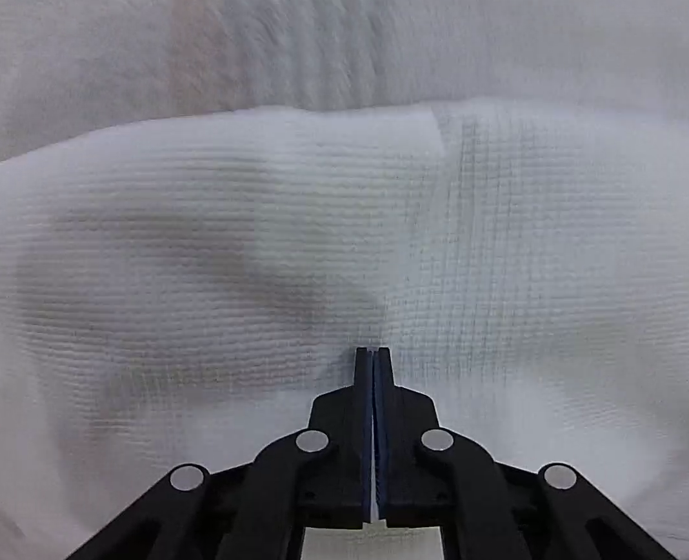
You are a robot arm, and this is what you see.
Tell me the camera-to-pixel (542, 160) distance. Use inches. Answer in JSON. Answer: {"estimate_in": 3.6}
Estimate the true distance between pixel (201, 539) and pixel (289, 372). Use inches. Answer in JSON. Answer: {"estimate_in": 2.3}
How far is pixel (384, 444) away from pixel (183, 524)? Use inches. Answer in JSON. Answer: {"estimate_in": 1.8}
